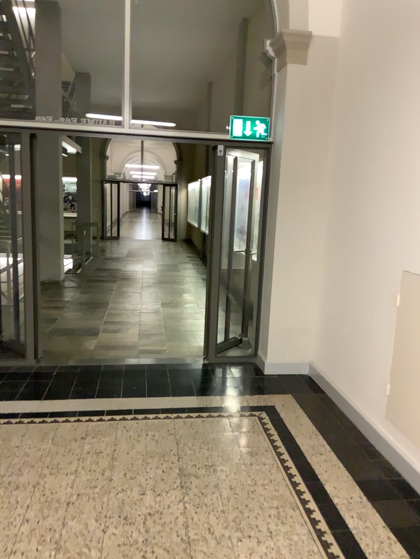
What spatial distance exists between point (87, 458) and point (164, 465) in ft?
1.55

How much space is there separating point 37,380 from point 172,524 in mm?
2149

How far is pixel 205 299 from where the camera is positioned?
179 inches

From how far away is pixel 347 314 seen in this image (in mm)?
3654

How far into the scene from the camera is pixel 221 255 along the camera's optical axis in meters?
4.39

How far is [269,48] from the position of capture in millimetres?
3955

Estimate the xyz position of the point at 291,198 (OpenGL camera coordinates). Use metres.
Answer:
(0.73, 0.66, -4.11)

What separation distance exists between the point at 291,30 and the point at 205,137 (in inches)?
43.8

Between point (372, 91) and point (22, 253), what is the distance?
3457 mm

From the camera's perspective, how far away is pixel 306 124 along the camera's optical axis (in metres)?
4.03

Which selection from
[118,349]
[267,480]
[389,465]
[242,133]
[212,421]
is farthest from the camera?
[118,349]

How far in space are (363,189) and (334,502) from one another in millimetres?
2117

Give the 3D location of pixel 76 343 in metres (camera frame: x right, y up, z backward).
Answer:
(-1.40, -0.74, -4.91)

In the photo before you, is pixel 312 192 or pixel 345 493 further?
pixel 312 192

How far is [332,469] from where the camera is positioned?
281cm

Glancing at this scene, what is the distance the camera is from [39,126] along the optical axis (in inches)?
160

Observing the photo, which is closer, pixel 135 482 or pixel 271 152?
pixel 135 482

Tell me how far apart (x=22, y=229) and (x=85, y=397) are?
6.20 ft

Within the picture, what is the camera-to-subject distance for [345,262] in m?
3.74

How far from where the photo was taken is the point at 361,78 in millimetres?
3463

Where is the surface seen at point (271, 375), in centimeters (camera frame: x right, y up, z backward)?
(57, -94, -427)

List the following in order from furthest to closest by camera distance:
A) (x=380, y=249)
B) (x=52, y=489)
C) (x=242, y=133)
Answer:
(x=242, y=133), (x=380, y=249), (x=52, y=489)
